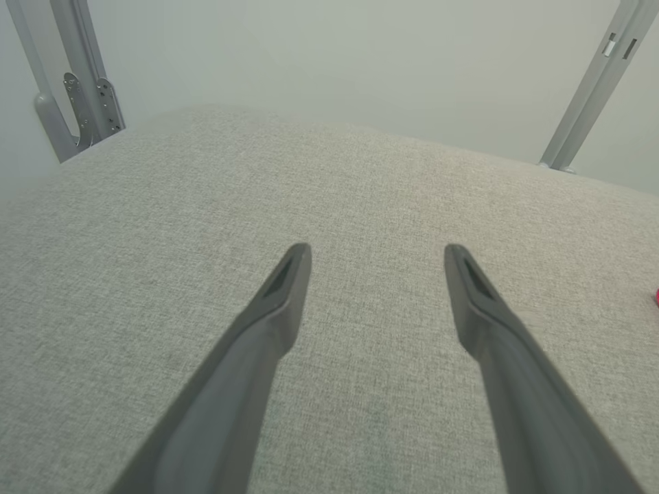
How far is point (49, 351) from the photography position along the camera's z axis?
0.521 feet

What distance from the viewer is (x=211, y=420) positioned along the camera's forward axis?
0.064m

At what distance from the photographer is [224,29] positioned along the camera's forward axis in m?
0.601

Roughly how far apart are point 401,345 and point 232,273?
100 millimetres

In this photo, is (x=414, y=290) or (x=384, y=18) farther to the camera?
(x=384, y=18)

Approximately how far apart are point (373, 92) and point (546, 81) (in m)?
0.320

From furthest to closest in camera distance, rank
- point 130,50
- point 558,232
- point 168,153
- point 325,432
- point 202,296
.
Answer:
1. point 130,50
2. point 168,153
3. point 558,232
4. point 202,296
5. point 325,432

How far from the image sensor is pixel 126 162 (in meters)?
0.276

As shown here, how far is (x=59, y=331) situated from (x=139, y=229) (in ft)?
0.238

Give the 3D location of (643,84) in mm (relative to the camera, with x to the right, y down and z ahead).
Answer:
(570, -297, 527)

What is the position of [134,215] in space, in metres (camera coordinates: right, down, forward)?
(-0.123, -0.020, 0.227)

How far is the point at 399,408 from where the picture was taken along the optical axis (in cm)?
14.6

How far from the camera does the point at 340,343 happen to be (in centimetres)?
16.6

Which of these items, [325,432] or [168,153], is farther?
[168,153]

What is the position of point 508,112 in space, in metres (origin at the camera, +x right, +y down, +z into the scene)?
(0.351, -0.263, 0.617)

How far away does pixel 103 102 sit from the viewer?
71.8 cm

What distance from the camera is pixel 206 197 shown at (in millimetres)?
245

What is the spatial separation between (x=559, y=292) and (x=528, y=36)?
1.784 ft

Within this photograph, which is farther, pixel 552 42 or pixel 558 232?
pixel 552 42

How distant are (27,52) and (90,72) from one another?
0.138 m

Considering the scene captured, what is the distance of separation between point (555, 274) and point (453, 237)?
0.231ft

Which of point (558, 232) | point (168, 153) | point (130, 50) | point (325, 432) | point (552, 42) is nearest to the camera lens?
point (325, 432)

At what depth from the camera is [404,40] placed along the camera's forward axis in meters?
0.565
